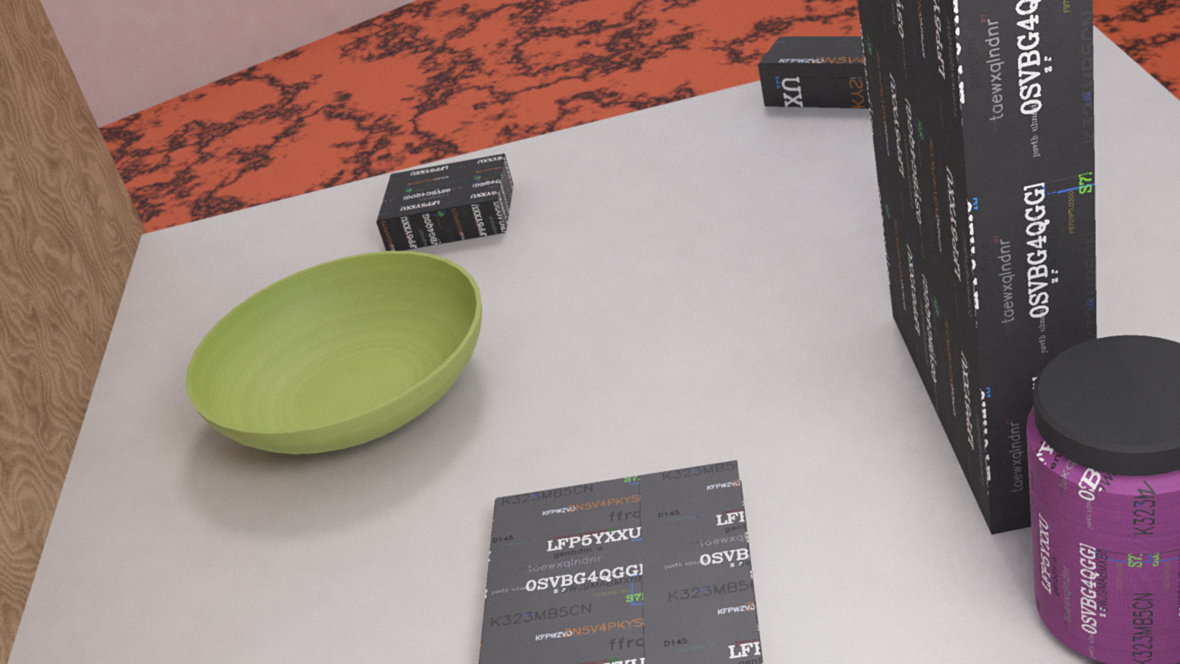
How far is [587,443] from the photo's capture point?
0.78 meters

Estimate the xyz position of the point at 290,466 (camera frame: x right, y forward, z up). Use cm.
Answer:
(-17.5, 82.0, -7.9)

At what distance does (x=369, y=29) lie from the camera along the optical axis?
10.534 ft

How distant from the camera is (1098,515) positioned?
1.747ft

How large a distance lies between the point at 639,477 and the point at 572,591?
82mm

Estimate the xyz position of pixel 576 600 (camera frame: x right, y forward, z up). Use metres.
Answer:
(-0.007, 0.659, -0.126)

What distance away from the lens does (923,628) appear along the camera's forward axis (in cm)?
62.1

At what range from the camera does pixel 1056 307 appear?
1.923 ft

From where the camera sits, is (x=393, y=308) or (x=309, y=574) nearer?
(x=309, y=574)

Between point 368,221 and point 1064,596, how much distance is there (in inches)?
24.73

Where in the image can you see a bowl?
(337, 352)

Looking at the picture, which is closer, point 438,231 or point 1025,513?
point 1025,513

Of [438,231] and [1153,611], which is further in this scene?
[438,231]

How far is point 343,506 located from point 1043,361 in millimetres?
386

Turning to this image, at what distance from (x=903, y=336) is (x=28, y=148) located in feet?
1.90

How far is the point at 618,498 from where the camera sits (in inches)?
28.03

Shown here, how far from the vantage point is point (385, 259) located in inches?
35.71

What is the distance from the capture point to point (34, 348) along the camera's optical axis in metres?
0.86
